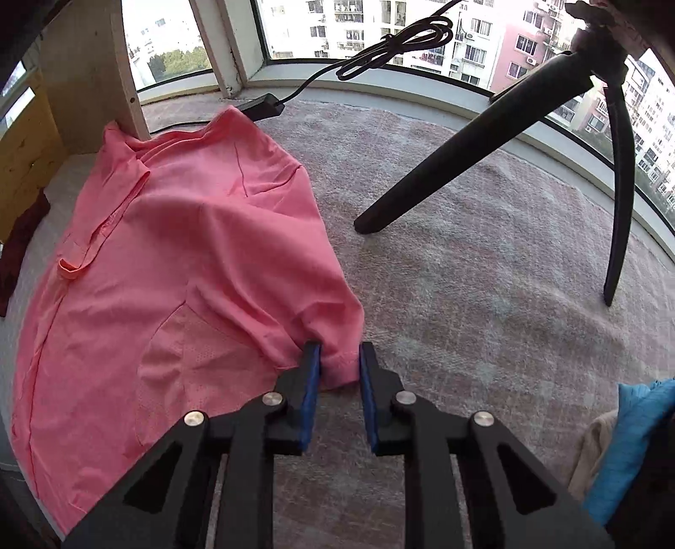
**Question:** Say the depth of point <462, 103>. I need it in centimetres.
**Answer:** roughly 20.7 cm

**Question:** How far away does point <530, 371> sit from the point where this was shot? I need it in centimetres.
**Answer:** roughly 12.5 cm

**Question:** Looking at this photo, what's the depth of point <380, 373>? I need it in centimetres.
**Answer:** roughly 9.7 cm

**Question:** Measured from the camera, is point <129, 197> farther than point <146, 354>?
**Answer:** yes

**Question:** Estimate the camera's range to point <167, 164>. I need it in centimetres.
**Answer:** roughly 20.1 cm

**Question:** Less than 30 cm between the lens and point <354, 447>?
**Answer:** yes

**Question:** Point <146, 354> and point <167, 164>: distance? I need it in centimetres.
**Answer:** roughly 18.5 cm

